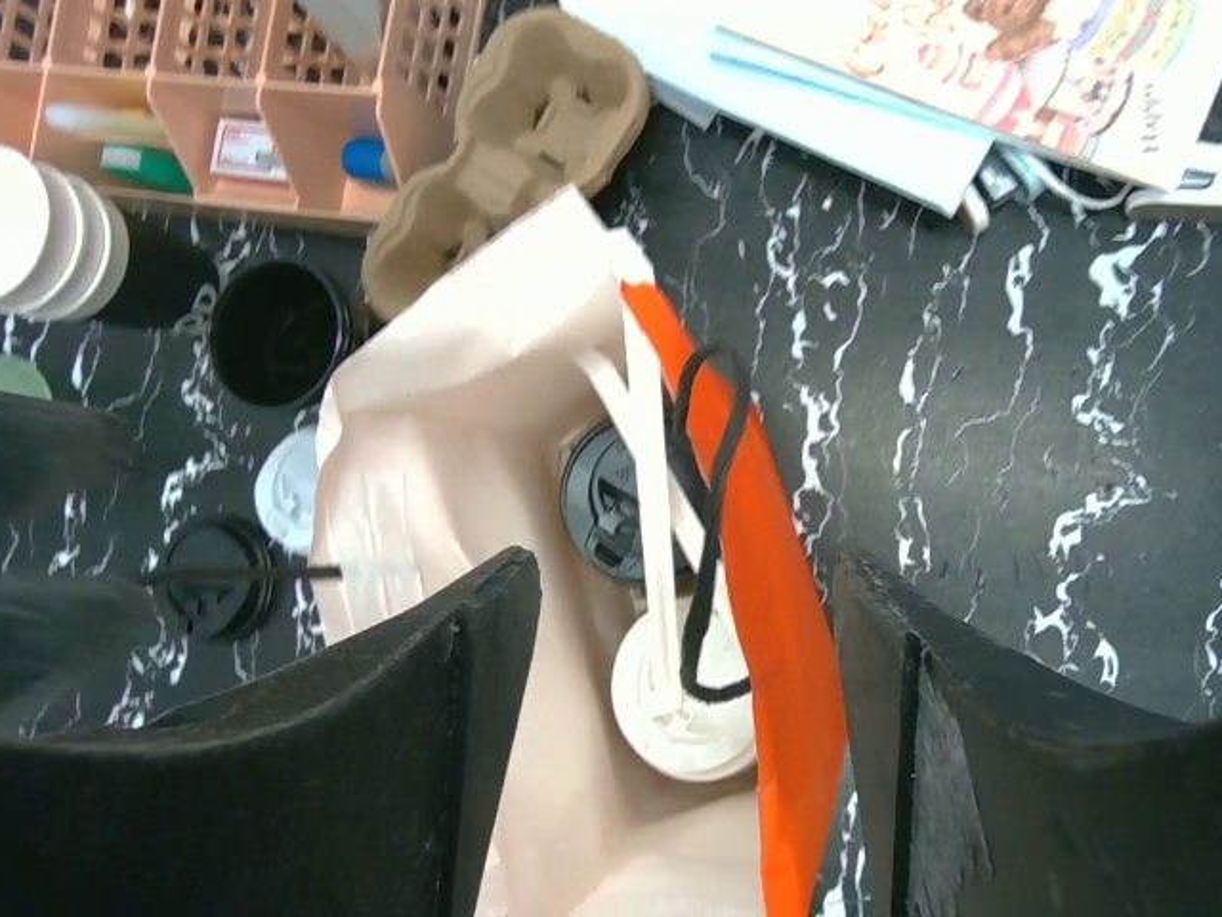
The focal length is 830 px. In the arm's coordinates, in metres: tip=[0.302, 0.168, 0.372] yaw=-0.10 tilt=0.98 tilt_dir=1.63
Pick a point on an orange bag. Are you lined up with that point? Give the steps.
Orange bag: pixel (785, 640)
Where the gripper would land if lowered straight down: (840, 546)
Offset right in the picture ≈ 0.001 m
Offset up in the picture ≈ -0.028 m
Picture right, in the arm's axes = (cos(yaw), sin(yaw)) = (cos(-0.10), sin(-0.10)) = (0.995, -0.100)
Picture up, in the arm's axes = (-sin(yaw), cos(yaw)) = (0.100, 0.995)
Move = offset right * picture right + offset up * picture up = 0.001 * (0.995, -0.100) + (-0.028) * (0.100, 0.995) = (-0.002, -0.028) m
Goal = tip + move = (0.302, 0.168) + (-0.002, -0.028) = (0.300, 0.140) m
Length of the move = sqrt((-0.002)^2 + (-0.028)^2) = 0.028 m
Lined up (within 0.02 m)? 0.028 >= 0.02, so no
